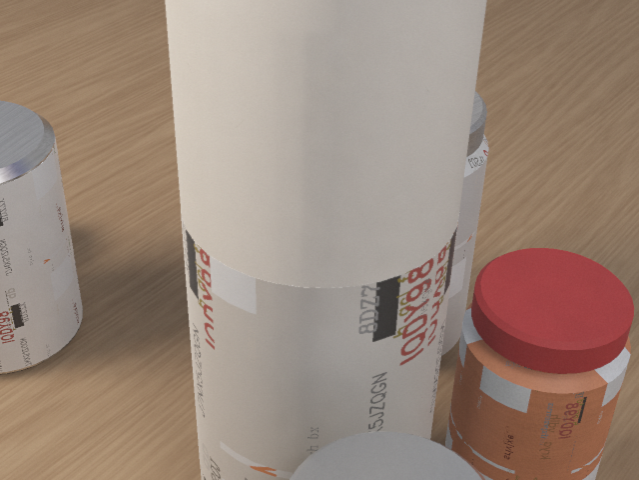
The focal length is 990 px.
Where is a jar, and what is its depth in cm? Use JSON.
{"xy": [539, 366], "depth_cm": 34.0}
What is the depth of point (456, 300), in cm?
46.0
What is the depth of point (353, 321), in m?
0.288
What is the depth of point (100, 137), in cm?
64.1
